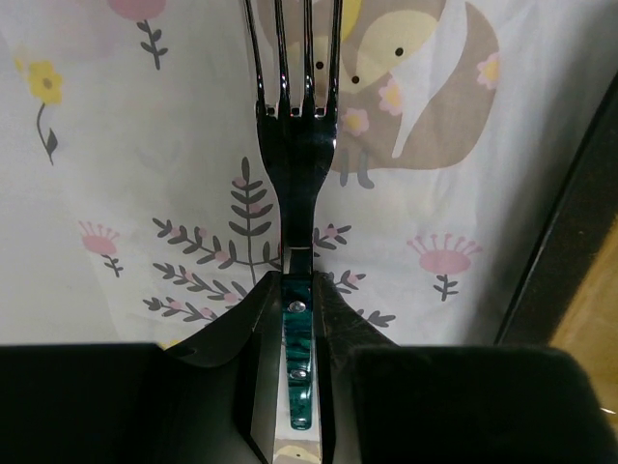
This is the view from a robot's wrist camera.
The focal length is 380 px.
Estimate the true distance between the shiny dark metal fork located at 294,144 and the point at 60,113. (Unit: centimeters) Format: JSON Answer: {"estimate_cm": 8.6}
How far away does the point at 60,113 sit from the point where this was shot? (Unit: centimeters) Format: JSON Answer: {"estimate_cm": 13.0}
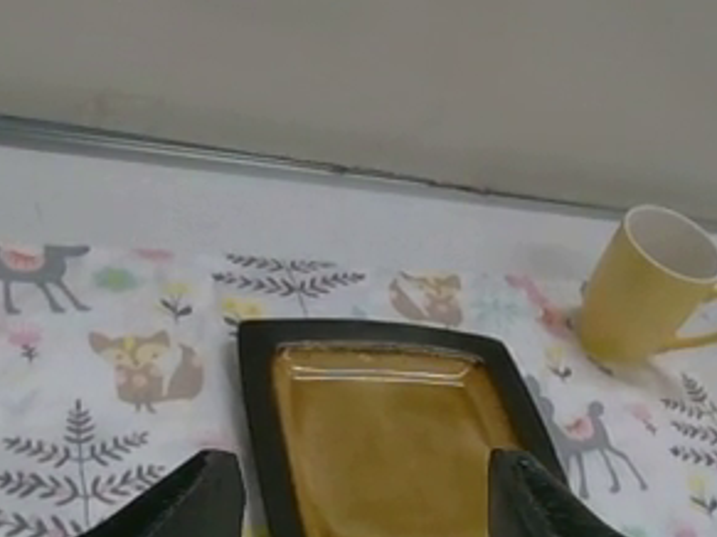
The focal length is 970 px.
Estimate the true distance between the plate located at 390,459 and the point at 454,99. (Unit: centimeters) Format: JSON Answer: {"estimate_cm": 34.2}
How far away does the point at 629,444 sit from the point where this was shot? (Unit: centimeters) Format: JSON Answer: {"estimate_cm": 66.0}
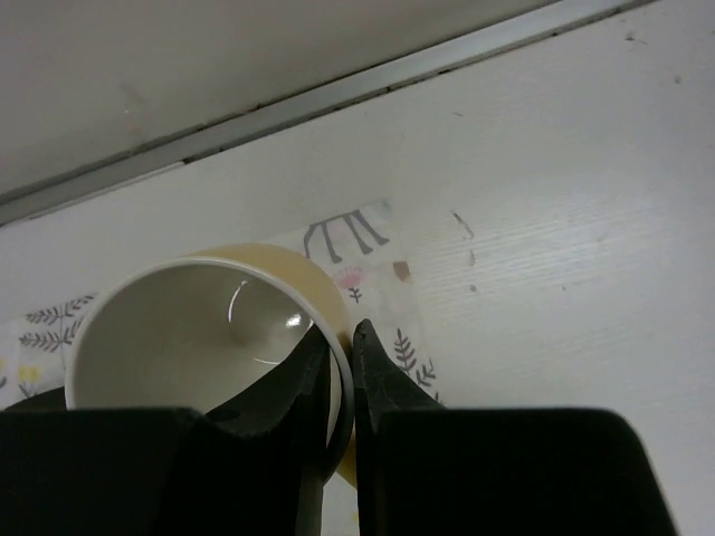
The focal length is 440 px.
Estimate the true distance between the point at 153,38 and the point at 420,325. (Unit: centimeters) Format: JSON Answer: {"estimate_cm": 28.0}
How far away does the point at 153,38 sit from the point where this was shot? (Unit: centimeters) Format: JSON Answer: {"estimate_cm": 30.8}
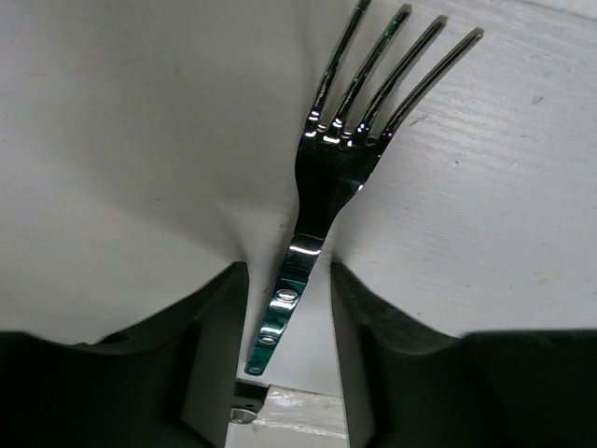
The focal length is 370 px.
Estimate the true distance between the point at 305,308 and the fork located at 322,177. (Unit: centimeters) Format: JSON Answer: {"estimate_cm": 8.2}
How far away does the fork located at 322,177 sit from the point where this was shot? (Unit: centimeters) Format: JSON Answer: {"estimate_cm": 11.0}
